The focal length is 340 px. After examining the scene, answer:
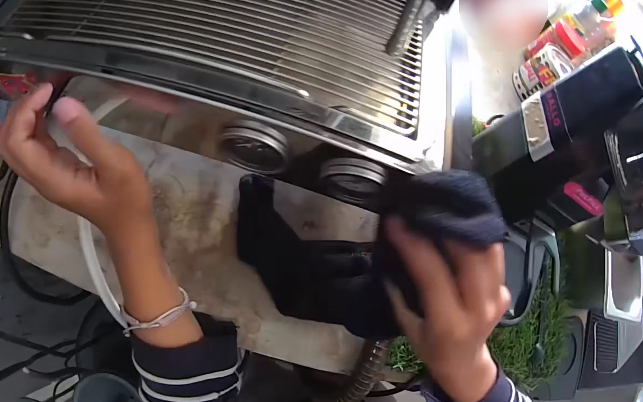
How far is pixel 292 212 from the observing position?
0.30m

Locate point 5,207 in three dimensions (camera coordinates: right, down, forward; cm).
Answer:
(-27.5, 0.0, 19.8)

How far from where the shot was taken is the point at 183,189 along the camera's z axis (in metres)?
0.28

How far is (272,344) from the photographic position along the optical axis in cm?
26.2

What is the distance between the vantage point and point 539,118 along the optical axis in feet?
0.81

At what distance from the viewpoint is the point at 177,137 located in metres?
0.29

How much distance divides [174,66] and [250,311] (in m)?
0.20

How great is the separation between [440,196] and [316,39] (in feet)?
0.37

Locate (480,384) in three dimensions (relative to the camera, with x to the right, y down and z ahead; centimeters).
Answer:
(12.1, 13.0, 20.0)

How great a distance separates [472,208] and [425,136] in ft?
0.16

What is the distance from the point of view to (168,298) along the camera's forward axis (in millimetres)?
210

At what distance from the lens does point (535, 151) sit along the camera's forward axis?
0.817 ft

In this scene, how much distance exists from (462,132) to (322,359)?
21.5cm

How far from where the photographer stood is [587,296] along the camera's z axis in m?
0.38

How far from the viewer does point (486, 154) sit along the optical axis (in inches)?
12.51

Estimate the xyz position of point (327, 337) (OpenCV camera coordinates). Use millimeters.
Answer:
(7, 119, 278)
